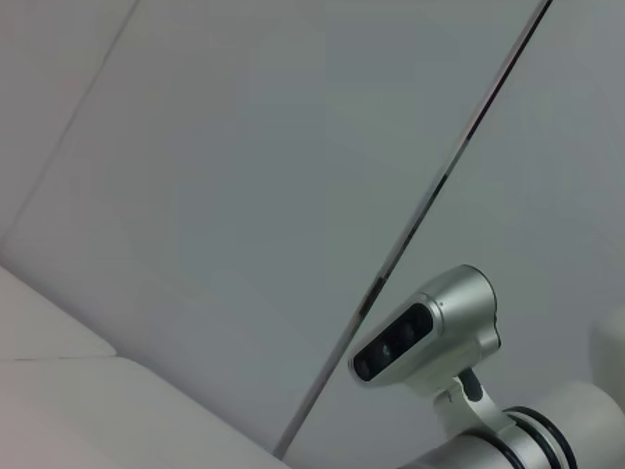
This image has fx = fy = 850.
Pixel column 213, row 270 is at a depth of 879 millimeters.
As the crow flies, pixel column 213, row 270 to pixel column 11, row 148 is 276 millimeters.
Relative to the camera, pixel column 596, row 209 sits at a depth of 792 millimeters.
